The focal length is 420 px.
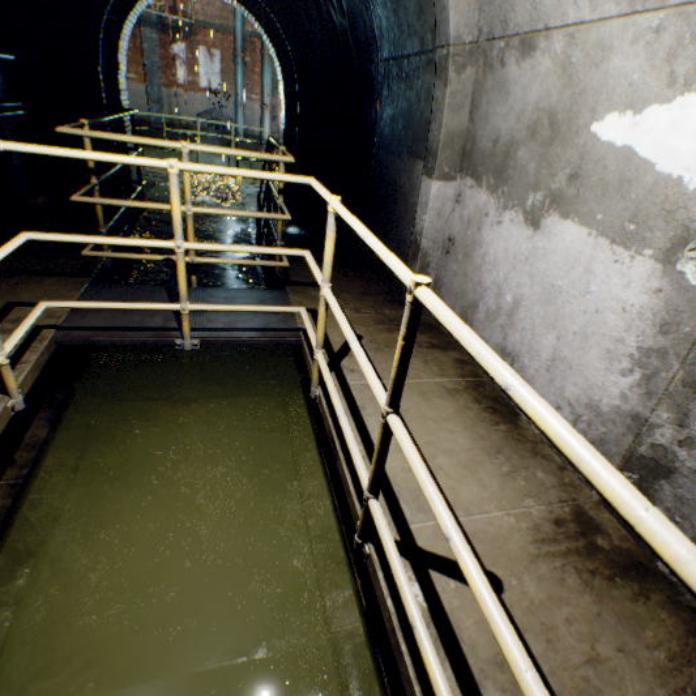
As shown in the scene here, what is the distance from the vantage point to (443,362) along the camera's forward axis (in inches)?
138

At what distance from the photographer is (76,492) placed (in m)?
3.09

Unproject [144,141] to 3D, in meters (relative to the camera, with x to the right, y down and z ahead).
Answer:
(-1.65, -1.66, 3.56)

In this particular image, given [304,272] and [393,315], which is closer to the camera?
[393,315]

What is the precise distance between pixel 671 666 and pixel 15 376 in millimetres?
3662

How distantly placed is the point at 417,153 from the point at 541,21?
1992 millimetres

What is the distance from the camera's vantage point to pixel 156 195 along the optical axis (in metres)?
11.0

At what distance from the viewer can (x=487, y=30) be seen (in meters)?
3.15

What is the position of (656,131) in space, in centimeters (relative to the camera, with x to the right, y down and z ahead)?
(144, -101, 198)

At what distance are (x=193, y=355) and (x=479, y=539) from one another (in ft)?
12.9

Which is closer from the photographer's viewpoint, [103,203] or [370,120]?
[103,203]

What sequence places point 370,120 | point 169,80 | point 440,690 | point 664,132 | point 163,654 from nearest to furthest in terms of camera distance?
point 440,690, point 664,132, point 163,654, point 370,120, point 169,80

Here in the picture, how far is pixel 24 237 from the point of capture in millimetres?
2680

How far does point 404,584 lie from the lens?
1.43 metres

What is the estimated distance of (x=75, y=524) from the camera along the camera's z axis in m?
2.87

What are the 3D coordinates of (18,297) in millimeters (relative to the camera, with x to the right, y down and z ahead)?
(-2685, -400, 3545)

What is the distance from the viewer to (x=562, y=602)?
1721mm

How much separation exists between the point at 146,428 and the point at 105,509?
90 centimetres

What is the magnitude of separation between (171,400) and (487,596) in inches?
151

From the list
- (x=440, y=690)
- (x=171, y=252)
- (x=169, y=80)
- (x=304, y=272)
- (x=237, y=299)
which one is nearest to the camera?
(x=440, y=690)

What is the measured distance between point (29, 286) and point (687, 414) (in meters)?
4.76

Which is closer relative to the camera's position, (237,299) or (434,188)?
(434,188)

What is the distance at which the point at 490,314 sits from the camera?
330cm
